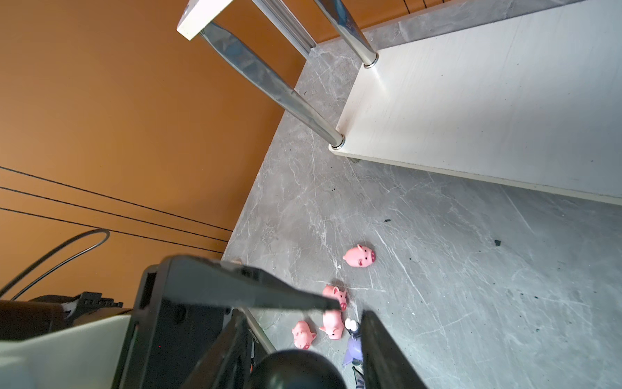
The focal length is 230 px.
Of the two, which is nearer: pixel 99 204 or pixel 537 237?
pixel 537 237

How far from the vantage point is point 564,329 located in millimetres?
241

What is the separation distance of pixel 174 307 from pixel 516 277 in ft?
1.118

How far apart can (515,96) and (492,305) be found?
22.4 centimetres

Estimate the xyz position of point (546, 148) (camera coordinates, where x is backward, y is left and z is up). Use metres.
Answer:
(-0.238, -0.232, 0.043)

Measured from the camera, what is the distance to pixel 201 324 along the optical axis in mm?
129

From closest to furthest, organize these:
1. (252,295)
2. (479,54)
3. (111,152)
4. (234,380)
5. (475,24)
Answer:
(234,380), (252,295), (479,54), (475,24), (111,152)

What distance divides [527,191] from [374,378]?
33.6cm

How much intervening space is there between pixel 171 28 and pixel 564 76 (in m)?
0.701

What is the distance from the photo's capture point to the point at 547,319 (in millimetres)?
250

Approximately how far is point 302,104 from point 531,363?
38.8 centimetres

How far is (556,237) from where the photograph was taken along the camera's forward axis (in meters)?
0.263

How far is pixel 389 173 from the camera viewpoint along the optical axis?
419 millimetres

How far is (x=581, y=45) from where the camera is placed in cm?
24.5

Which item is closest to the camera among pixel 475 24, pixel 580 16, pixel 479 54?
pixel 580 16

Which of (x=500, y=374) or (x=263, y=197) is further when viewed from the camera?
(x=263, y=197)

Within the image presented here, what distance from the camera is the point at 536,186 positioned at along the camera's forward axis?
0.239 metres

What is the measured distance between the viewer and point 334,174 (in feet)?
1.664

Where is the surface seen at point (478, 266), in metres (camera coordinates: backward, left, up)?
(-0.299, -0.207, -0.083)

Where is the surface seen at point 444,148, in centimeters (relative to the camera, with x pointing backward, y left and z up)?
(-30.4, -17.0, 5.6)

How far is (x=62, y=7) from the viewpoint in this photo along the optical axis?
41.9 cm

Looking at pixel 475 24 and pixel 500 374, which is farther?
pixel 475 24

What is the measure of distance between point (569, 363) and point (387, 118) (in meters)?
0.324
